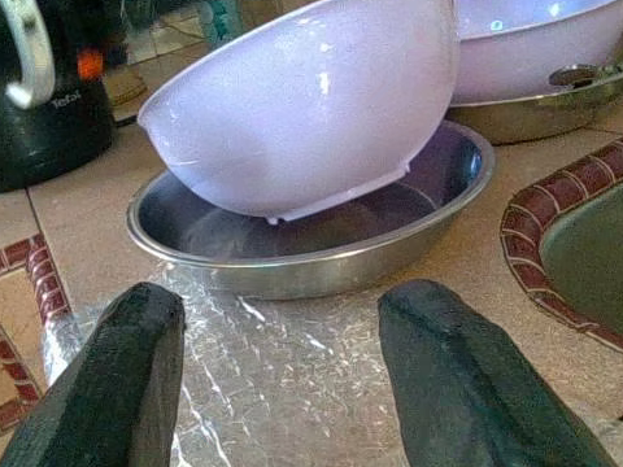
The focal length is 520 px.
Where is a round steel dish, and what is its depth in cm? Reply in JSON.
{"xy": [319, 239], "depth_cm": 24.1}
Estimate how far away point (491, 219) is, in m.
0.23
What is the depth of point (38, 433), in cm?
6.0
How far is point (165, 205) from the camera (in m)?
0.26
